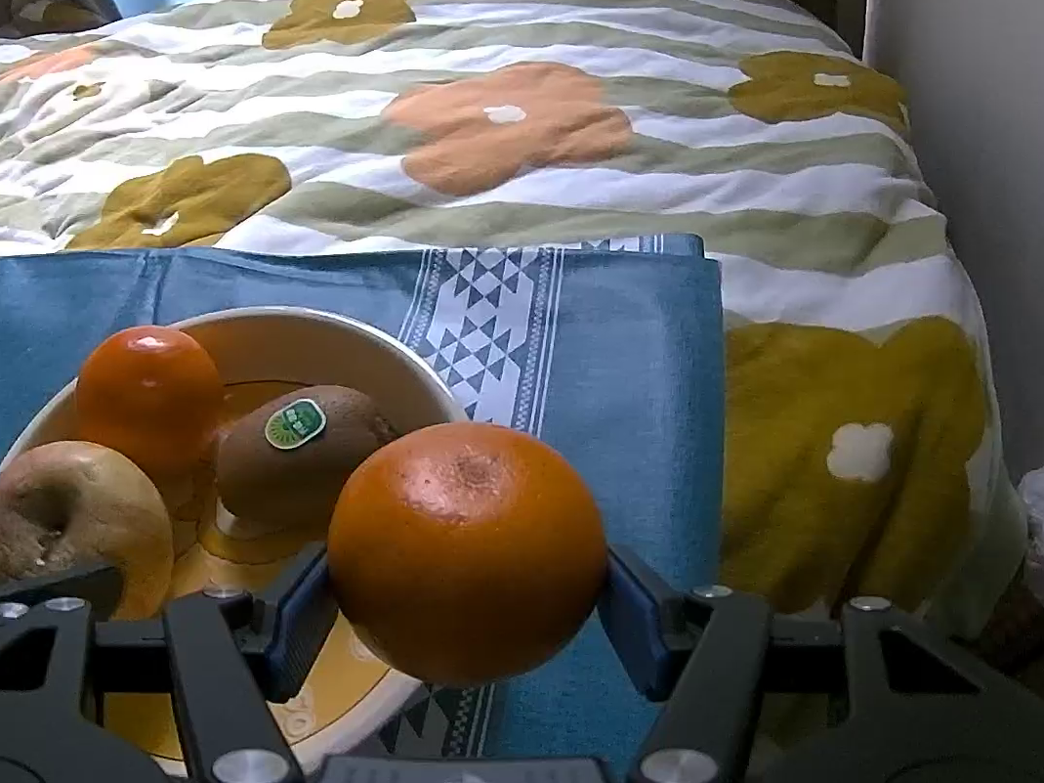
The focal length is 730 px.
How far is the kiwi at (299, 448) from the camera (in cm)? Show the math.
Actual size: about 6.0 cm
Edge pixels: (242, 519), (348, 388)
Apparent size = sqrt((348 - 242)^2 + (519 - 388)^2) = 169 px
Depth = focal length * actual size / apparent size = 730 * 6.0 / 169 = 25.9 cm
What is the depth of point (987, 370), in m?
0.493
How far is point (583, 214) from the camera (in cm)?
67.7
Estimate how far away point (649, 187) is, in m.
0.688
